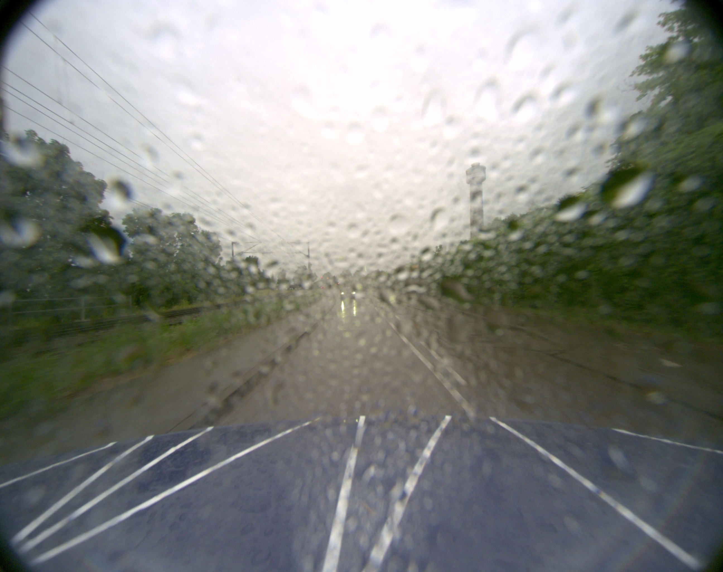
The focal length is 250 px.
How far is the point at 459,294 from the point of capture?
1770 centimetres

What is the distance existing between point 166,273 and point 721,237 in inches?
1109

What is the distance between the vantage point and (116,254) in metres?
15.3

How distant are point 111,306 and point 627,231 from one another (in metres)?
23.5

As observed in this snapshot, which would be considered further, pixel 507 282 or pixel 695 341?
pixel 507 282

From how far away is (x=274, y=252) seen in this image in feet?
110

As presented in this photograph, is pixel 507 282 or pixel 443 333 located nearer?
pixel 443 333

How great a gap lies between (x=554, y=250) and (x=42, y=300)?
2242 cm

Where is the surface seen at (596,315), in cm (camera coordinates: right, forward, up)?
(698, 760, -79)

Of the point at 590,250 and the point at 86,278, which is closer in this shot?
the point at 590,250

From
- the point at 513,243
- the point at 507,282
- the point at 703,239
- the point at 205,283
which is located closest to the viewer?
the point at 703,239

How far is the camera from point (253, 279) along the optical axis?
5967cm

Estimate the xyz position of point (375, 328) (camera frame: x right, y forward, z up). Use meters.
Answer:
(0.49, 9.95, -1.54)

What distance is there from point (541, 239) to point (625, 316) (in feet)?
12.3

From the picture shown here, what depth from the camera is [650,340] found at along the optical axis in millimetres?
5828

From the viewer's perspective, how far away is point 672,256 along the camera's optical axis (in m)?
5.39

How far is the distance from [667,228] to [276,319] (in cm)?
1216

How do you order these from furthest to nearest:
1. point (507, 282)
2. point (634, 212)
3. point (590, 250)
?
point (507, 282) → point (590, 250) → point (634, 212)

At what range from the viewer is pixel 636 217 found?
5.94 meters

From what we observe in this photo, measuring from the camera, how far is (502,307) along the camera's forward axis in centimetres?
1284

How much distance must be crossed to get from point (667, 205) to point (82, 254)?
22.6m

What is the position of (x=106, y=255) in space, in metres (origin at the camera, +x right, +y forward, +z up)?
(-14.55, 14.38, 1.87)

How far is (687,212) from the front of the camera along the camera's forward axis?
497 centimetres
